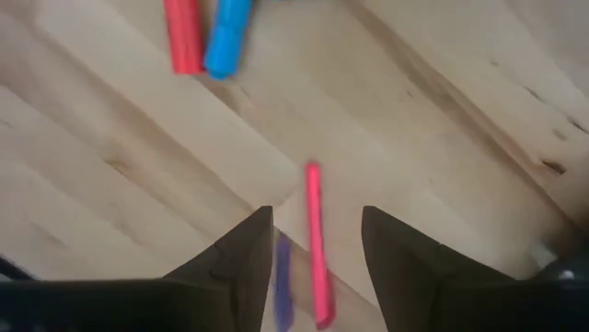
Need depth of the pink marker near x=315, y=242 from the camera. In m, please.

0.215

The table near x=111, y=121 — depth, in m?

0.200

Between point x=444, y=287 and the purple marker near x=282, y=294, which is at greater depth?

purple marker near x=282, y=294

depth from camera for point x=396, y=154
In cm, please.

18.9

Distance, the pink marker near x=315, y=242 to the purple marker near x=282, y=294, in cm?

6.0

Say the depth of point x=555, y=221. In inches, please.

7.6

